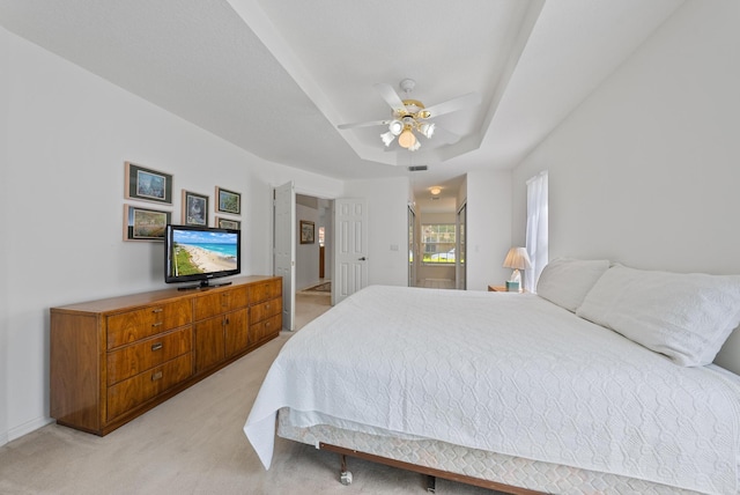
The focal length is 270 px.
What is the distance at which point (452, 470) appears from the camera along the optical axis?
121 cm

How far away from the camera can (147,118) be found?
2492 mm

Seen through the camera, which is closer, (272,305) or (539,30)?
(539,30)

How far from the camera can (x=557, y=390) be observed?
106 cm

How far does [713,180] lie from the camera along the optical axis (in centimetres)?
133

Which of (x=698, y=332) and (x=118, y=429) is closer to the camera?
(x=698, y=332)

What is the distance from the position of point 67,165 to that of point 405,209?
4.33m

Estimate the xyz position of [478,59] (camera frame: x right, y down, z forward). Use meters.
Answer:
(0.87, -1.51, 2.21)

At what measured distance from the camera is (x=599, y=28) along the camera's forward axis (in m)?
1.62

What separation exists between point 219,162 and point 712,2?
4.01 m

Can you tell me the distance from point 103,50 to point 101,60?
6.1 inches

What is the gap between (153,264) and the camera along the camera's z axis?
2.58 m

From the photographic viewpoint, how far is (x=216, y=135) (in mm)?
3254

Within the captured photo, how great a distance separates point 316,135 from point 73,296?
8.49 feet

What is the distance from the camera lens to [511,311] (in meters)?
2.03

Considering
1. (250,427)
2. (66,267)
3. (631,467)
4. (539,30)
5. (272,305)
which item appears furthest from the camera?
(272,305)

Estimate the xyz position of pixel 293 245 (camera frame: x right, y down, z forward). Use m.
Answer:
(-1.06, -0.02, 3.77)

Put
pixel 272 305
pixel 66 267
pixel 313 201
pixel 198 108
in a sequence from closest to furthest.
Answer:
1. pixel 66 267
2. pixel 198 108
3. pixel 272 305
4. pixel 313 201

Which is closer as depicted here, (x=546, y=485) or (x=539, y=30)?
(x=546, y=485)

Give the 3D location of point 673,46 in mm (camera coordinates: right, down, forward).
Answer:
(1694, -1120, 1532)

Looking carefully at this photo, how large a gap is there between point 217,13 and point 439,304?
2405mm

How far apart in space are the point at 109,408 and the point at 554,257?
4.00 metres

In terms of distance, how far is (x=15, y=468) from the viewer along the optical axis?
146 centimetres
